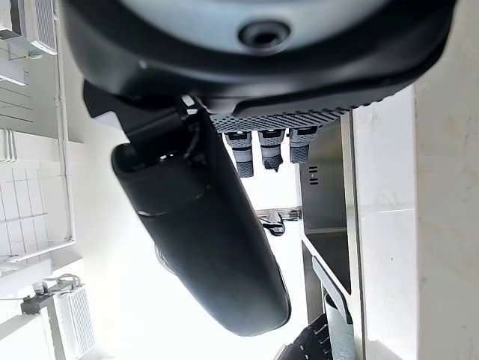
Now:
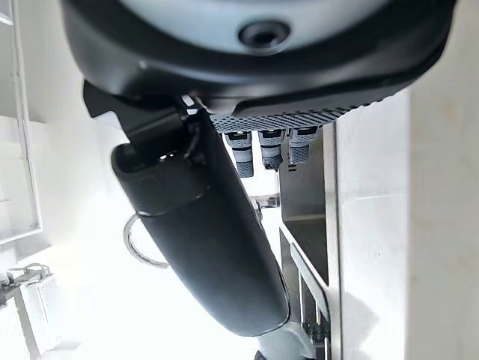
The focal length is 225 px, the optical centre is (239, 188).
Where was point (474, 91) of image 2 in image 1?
[466, 117]
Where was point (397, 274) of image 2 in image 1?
[410, 277]
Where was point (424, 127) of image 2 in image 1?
[423, 147]
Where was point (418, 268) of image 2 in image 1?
[427, 269]
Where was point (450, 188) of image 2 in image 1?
[451, 199]
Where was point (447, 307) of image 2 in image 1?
[456, 306]
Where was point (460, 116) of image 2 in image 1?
[454, 138]
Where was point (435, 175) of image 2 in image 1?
[436, 187]
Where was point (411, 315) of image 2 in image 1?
[423, 313]
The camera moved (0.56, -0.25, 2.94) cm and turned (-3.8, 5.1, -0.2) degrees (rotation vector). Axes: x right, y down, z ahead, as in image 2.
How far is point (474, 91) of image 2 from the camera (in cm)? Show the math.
In image 1: (466, 117)
Lens distortion: small
Without the rotation = (466, 117) rotated by (3.8, -5.1, 0.2) degrees = (433, 107)
Shift in x = 433 − 474 = -41 px
Pixels from centre = 433 − 239 = 194 px
Depth = (focal length × move right − pixels from centre × move ahead) ÷ shift = (225 × 0.56 − 194 × 2.94) ÷ (-41) = (126 − 570.36) ÷ (-41) = -444.36 ÷ (-41) = 10.8 cm
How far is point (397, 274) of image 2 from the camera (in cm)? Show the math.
In image 1: (410, 277)
Lens distortion: small
Without the rotation = (410, 277) rotated by (3.8, -5.1, 0.2) degrees = (377, 256)
Shift in x = 377 − 397 = -20 px
Pixels from centre = 377 − 239 = 138 px
Depth = (focal length × move right − pixels from centre × move ahead) ÷ shift = (225 × 0.56 − 138 × 2.94) ÷ (-20) = (126 − 405.72) ÷ (-20) = -279.72 ÷ (-20) = 14.0 cm
